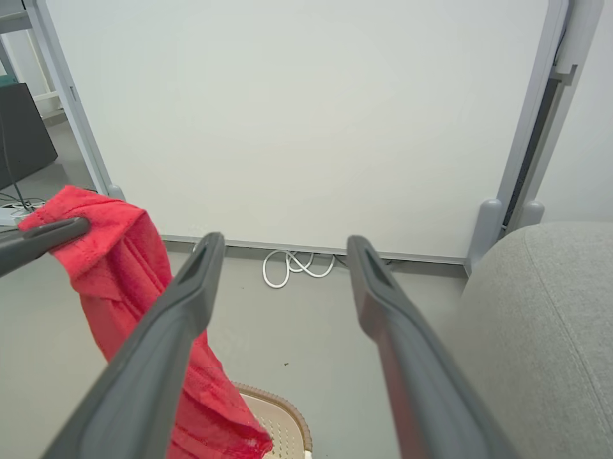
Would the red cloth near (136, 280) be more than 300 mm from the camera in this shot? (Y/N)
N
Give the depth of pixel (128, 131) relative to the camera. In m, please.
0.739
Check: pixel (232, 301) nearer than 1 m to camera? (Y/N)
Y
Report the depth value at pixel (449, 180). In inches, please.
26.3
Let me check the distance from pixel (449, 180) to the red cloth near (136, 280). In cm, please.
64.6
